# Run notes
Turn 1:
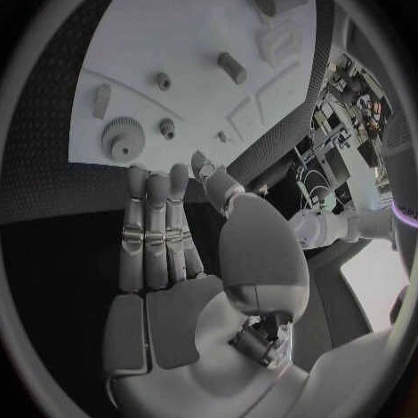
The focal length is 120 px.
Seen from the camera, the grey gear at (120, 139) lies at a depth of 11.1 centimeters.
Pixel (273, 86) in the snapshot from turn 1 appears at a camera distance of 16.2 centimeters.
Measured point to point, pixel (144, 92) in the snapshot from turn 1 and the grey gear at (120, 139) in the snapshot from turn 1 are 5.5 centimeters apart.
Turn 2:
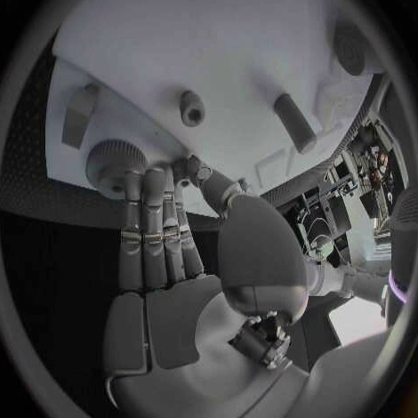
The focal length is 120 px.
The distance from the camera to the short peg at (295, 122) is 6.0 centimeters.
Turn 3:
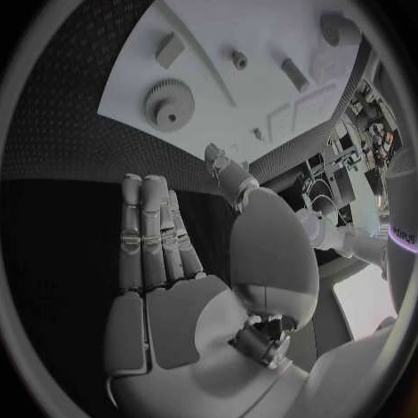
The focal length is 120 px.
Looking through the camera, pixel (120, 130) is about 12.2 centimeters away.
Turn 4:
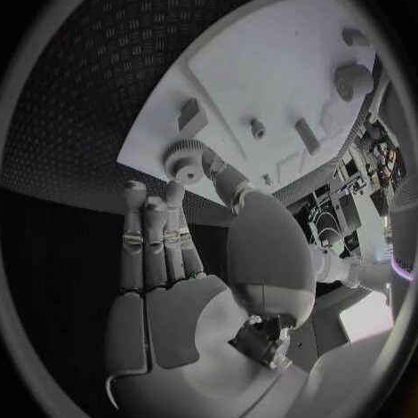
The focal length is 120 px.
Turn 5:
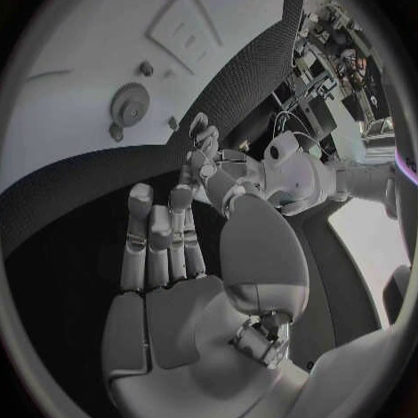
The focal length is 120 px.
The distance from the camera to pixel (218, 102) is 29.9 centimeters.
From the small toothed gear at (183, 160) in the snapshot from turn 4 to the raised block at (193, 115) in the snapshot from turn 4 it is 5.5 centimeters.
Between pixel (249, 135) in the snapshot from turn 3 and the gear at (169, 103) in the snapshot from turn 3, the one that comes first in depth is the gear at (169, 103) in the snapshot from turn 3.
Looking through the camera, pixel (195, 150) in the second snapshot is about 9.9 centimeters away.
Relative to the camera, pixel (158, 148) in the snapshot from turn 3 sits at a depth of 18.9 centimeters.
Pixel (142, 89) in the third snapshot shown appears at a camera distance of 9.0 centimeters.
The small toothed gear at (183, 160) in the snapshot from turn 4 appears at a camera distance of 12.6 centimeters.
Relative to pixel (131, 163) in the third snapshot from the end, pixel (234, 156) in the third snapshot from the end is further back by 11.2 centimeters.
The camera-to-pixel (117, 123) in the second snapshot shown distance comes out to 6.1 centimeters.
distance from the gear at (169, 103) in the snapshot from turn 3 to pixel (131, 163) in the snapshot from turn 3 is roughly 13.7 centimeters
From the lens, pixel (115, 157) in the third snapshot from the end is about 15.7 centimeters away.
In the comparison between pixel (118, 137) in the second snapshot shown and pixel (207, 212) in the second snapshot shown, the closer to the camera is pixel (118, 137) in the second snapshot shown.
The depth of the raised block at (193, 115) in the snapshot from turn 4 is 7.5 centimeters.
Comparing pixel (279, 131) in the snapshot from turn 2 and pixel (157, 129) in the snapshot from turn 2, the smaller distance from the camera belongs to pixel (157, 129) in the snapshot from turn 2.
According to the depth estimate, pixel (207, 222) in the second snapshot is 41.2 centimeters from the camera.
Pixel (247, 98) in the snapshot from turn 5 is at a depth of 37.1 centimeters.
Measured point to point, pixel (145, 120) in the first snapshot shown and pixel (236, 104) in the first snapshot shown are 15.3 centimeters apart.
